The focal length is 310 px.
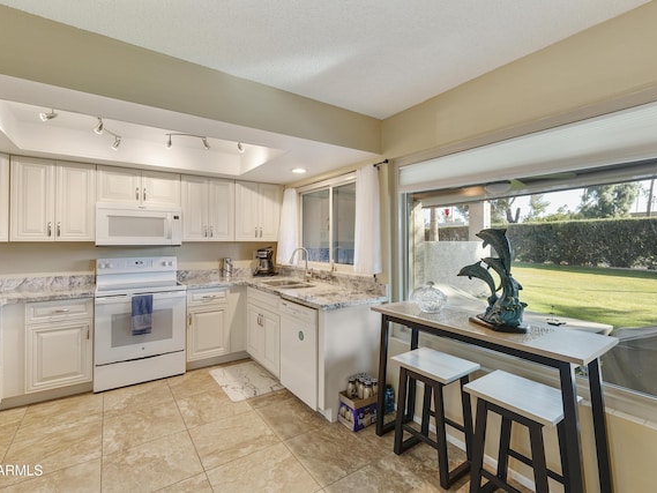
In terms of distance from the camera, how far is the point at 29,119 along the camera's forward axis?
2.64m

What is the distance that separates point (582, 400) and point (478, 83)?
1.92m

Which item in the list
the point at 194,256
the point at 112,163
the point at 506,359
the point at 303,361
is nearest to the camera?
the point at 506,359

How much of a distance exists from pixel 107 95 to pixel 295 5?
43.5 inches

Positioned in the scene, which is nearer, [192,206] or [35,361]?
[35,361]

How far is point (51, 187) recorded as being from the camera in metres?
2.95

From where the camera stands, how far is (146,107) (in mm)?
1816

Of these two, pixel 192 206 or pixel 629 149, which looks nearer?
pixel 629 149

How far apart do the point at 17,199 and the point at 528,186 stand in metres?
4.10

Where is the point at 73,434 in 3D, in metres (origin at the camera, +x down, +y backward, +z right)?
(1.36, -2.26, -1.85)

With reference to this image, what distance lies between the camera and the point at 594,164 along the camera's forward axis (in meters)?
1.60

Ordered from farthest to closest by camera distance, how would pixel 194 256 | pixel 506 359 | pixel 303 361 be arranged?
pixel 194 256 → pixel 303 361 → pixel 506 359

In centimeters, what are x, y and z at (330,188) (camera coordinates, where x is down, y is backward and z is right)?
(-64, -346, 3)

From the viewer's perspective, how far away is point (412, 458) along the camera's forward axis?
6.57ft

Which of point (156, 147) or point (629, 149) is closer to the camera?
point (629, 149)

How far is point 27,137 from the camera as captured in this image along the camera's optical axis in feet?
8.77

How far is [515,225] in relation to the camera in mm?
1996

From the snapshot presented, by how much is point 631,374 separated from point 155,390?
11.5ft

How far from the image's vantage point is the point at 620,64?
148 cm

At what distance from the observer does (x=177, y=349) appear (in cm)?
324

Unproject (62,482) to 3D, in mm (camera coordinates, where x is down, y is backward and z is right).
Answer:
(1367, -1812, -1541)

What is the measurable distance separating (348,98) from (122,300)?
2.73 meters

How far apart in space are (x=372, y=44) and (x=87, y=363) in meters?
3.47
